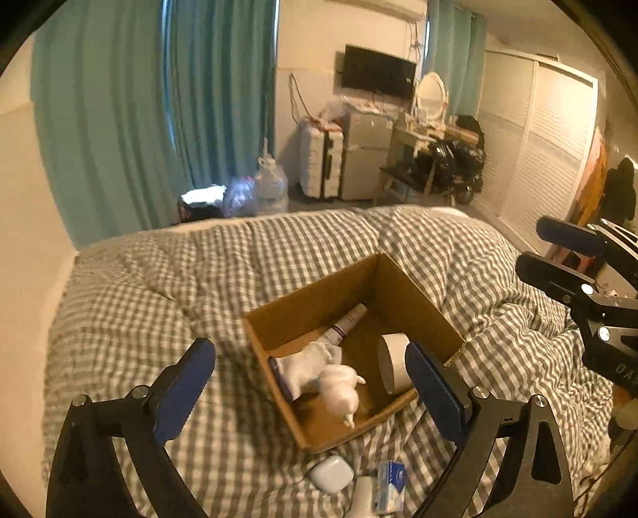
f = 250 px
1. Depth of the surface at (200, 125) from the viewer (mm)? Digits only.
1680
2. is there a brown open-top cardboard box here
yes
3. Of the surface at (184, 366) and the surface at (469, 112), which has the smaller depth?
surface at (184, 366)
